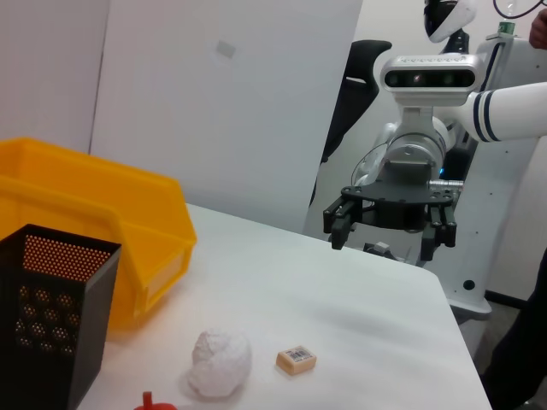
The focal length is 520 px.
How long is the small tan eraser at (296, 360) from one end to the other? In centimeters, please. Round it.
It measures roughly 4 centimetres.
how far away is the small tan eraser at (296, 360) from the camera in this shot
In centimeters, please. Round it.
Somewhere near 47 centimetres.
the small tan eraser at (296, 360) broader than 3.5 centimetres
No
